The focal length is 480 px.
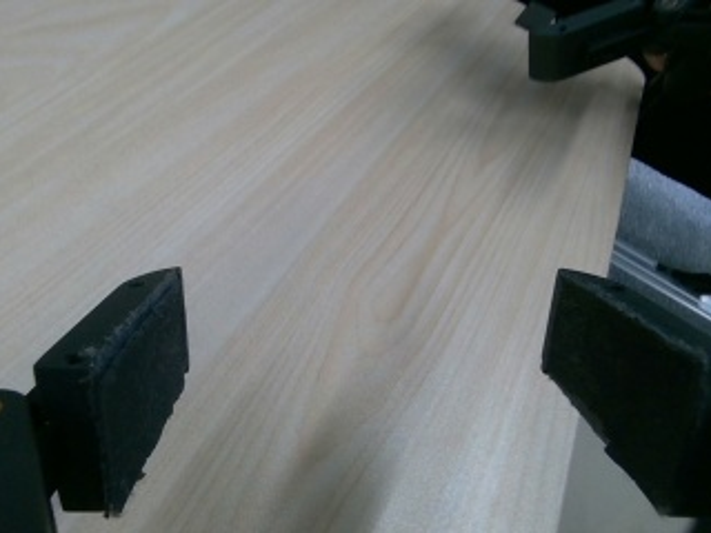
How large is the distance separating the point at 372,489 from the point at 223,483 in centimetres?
3.9

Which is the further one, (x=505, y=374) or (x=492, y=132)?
(x=492, y=132)

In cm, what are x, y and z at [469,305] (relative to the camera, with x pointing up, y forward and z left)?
(-1.4, 17.6, -4.1)

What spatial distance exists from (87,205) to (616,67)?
33.7 cm

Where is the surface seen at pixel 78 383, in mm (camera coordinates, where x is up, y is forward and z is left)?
(-15, 61, 36)

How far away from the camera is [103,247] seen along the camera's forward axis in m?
0.147

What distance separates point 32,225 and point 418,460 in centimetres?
13.7

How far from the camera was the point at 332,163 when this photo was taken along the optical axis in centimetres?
20.0

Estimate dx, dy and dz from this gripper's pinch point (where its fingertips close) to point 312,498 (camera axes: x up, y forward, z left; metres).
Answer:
(-0.052, 0.009, 0.013)

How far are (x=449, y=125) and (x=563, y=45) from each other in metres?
0.061

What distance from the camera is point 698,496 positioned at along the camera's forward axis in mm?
70

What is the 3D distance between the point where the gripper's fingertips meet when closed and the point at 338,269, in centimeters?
5.5

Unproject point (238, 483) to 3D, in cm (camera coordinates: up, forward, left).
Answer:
(-5.5, 12.0, 3.0)

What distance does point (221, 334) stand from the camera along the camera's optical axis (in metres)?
0.142

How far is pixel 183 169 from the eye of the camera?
17.5 cm

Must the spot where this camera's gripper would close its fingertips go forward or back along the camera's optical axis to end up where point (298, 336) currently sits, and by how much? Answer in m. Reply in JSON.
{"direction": "forward", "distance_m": 0.035}

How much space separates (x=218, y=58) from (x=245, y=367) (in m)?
0.155

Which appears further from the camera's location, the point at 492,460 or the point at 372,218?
the point at 372,218

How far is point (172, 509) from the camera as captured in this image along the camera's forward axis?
11.2 centimetres

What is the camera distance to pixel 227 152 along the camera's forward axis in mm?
187

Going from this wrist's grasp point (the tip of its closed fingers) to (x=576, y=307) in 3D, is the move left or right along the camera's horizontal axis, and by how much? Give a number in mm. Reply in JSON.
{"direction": "right", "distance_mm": 38}

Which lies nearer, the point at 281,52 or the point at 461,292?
the point at 461,292

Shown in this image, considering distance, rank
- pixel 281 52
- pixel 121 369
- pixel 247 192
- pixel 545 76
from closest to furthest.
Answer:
1. pixel 121 369
2. pixel 247 192
3. pixel 545 76
4. pixel 281 52

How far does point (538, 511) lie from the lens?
0.139 meters

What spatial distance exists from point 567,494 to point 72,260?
0.546 feet

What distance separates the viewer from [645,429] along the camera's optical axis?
0.248 feet

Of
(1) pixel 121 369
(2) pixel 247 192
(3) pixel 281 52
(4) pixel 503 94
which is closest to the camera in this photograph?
(1) pixel 121 369
